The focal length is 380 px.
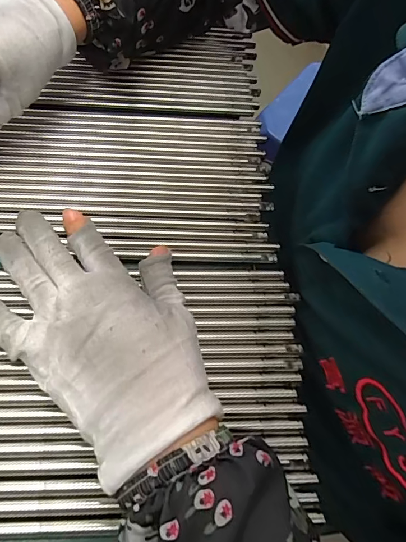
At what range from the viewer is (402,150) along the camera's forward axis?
209mm

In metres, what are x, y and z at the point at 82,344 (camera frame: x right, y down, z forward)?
(-0.068, 0.037, 0.216)

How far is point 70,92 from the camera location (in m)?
0.294

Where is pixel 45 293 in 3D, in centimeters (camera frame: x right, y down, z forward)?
(-9.8, 1.2, 22.9)

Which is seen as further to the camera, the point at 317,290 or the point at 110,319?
the point at 317,290

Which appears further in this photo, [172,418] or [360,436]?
[360,436]

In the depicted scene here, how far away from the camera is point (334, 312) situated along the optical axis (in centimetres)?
25.1

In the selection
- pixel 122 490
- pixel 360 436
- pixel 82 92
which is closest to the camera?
pixel 122 490

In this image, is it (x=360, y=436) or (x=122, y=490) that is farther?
(x=360, y=436)

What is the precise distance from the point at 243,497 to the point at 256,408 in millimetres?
80

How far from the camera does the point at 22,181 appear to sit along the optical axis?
0.263 meters

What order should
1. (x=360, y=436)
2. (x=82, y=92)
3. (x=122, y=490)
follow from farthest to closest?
(x=82, y=92) > (x=360, y=436) > (x=122, y=490)

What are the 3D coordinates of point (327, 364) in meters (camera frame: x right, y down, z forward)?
(0.067, 0.047, 0.269)

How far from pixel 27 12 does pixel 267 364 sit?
10.59 inches

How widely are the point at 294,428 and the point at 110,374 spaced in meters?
0.118

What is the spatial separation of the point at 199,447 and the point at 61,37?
0.242m

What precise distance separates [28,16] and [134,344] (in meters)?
0.206

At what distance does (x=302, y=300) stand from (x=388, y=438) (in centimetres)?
8.3

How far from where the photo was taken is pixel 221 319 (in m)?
0.277

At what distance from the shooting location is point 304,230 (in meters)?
0.278

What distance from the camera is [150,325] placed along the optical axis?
0.225 metres

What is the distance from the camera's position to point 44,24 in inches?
7.80

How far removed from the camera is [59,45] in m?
0.213
